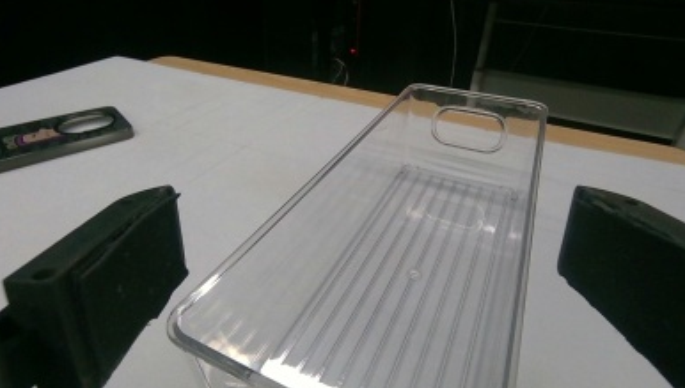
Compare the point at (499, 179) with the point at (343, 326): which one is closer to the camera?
point at (343, 326)
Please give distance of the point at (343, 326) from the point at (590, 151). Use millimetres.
313
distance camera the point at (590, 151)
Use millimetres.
373
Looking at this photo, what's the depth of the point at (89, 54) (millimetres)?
1261
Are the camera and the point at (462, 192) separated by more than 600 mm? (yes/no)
no
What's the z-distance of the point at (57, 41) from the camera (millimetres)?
1163
